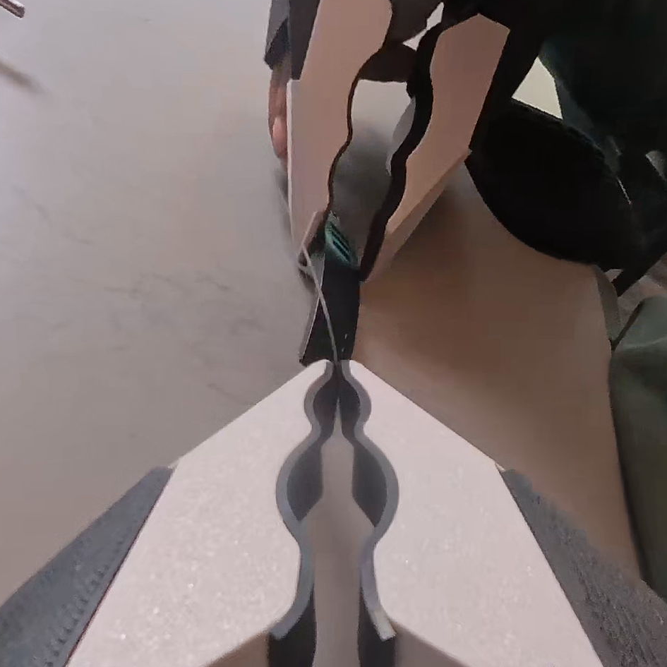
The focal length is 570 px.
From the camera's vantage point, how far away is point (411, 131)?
0.235m

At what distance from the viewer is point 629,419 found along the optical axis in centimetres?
30.1

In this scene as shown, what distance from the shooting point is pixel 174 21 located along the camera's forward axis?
0.293 m

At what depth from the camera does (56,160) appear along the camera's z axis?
20.9 centimetres
